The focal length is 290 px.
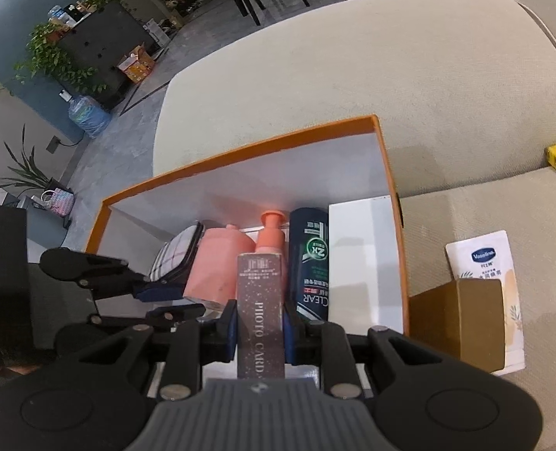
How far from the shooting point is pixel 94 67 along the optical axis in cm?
204.8

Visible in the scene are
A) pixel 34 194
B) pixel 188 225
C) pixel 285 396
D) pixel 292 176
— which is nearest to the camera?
pixel 285 396

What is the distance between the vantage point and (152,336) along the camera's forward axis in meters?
0.079

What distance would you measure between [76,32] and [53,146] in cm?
116.5

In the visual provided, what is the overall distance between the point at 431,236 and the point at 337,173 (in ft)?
0.378

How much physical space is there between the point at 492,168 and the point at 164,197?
0.347 metres

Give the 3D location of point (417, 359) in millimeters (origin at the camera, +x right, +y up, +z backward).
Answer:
(40, -37, -69)

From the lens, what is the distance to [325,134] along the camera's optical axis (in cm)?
18.0

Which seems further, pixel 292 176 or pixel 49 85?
pixel 49 85

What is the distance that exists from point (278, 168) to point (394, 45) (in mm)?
213

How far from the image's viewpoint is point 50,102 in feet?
6.066

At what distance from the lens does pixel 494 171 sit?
25.1cm

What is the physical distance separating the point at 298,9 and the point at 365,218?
1.912 meters

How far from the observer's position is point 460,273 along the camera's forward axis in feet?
0.661

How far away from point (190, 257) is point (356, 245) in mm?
149

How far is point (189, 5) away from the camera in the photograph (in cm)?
309.8

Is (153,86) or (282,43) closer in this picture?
(282,43)

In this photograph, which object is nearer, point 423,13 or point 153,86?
point 423,13

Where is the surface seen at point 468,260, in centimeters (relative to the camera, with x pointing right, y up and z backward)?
(15.8, -2.7, -20.1)

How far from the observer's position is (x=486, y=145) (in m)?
0.242

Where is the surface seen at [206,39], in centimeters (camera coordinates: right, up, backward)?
(-58.1, 158.0, -203.3)

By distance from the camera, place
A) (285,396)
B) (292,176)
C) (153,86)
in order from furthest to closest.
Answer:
(153,86) → (292,176) → (285,396)

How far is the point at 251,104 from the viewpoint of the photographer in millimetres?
325
